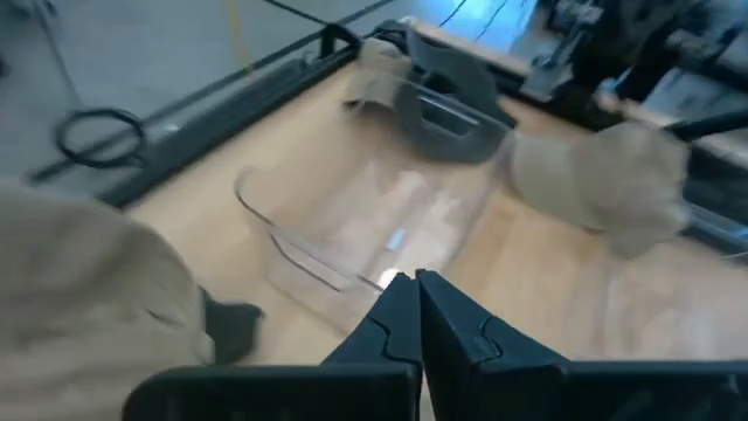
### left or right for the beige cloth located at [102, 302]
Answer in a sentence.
In the photo, the beige cloth located at [102, 302] is found to the left of the gripper.

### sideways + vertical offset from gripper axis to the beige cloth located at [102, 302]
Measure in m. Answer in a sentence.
To center the beige cloth located at [102, 302] on the tool axis, the gripper moves 0.175 m to the left and 0.070 m down.

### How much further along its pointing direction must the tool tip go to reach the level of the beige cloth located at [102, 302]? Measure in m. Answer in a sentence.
Only counting the approach direction, the beige cloth located at [102, 302] is forward of the fingertip plane by 0.096 m.

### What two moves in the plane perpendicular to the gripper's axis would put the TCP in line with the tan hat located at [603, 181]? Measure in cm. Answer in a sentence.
In gripper coordinates, pointing the fingers straight at the tan hat located at [603, 181] calls for a shift of 26.2 cm to the right and 6.2 cm down.

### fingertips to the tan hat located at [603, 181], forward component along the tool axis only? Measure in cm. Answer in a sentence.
The forward distance from the fingertips along the tool axis to the tan hat located at [603, 181] is 34.4 cm.

